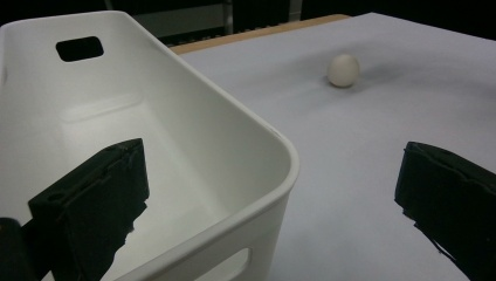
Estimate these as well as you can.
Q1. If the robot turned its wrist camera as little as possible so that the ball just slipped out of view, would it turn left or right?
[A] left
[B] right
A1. A

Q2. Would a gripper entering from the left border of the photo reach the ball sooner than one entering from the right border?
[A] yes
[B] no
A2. B

